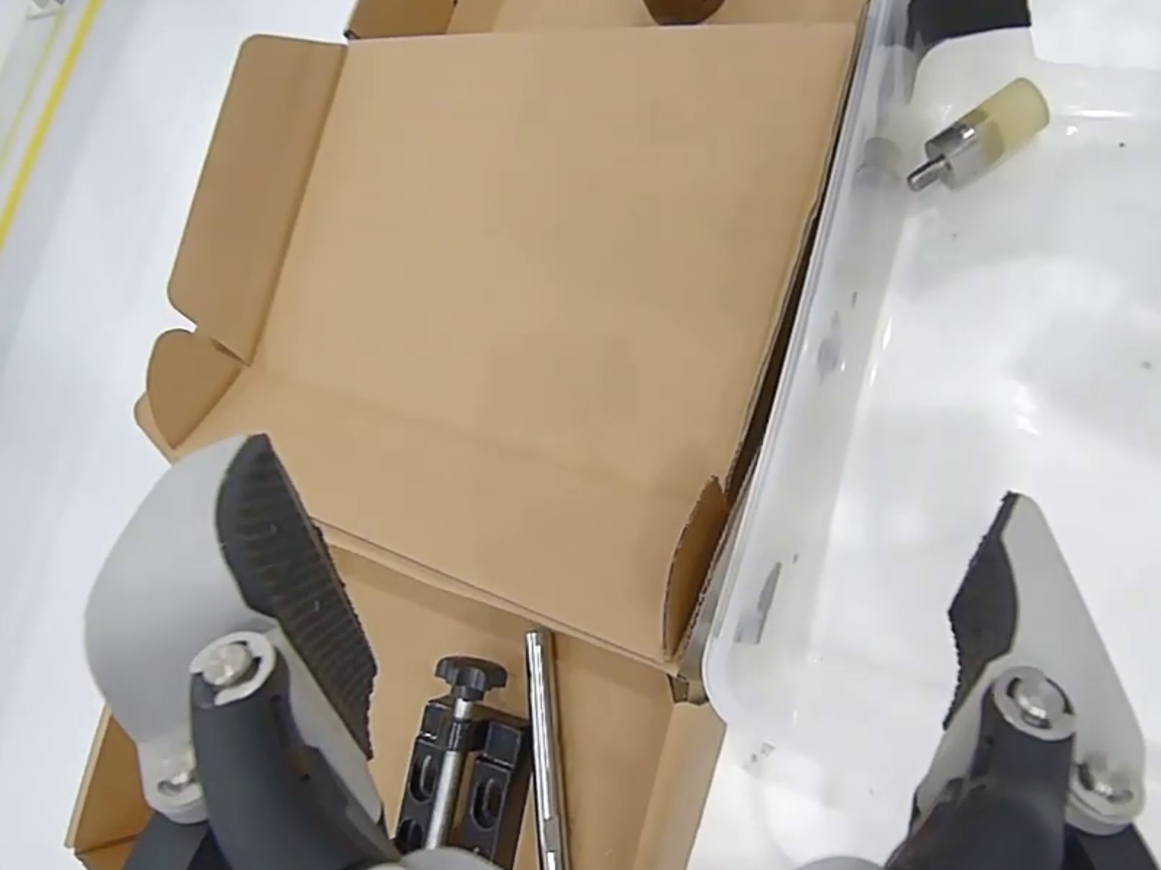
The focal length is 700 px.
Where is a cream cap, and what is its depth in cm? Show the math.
Position in the image: (988, 132)
Edge pixels: (912, 187), (1042, 97)
Apparent size = √((1042 - 912)² + (187 - 97)²) = 158 px
True size ≈ 6.3 cm
Depth = focal length × true size / apparent size = 700 × 6.3 / 158 = 27.9 cm
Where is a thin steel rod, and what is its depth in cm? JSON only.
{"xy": [545, 757], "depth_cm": 32.3}
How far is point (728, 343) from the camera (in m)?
0.29
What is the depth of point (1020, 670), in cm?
8.6
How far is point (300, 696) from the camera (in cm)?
8.3
